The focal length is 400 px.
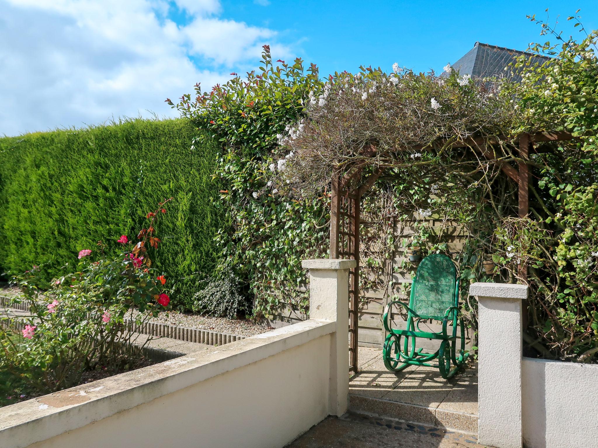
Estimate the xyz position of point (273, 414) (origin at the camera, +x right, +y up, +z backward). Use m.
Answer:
(-0.16, -1.16, -2.43)

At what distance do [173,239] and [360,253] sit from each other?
9.45 ft

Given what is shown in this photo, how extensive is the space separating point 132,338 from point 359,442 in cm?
341

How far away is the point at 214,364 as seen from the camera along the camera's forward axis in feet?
6.44

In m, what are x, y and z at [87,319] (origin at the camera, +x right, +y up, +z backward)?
(-1.60, -0.72, -3.03)

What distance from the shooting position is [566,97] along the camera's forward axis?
2.44 meters

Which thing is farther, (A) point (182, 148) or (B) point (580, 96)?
(A) point (182, 148)

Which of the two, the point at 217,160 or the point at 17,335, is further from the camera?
the point at 217,160

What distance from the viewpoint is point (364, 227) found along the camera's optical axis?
15.4ft

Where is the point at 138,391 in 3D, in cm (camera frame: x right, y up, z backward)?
(-64, -67, -159)

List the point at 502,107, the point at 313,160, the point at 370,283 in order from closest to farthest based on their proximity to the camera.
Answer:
the point at 502,107 → the point at 313,160 → the point at 370,283

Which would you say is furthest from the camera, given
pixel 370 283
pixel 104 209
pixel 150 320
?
pixel 104 209

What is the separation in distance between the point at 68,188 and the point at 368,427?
272 inches

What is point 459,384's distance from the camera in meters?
3.41

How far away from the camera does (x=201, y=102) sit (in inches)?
226

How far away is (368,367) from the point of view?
12.7 ft

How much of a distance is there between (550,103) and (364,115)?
1.23 m

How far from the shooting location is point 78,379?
9.42 feet

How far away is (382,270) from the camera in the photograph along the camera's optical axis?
4.58 m

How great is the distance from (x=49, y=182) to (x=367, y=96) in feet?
23.9

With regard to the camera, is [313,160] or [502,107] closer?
[502,107]

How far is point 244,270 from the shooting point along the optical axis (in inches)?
213

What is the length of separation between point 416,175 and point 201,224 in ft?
10.9
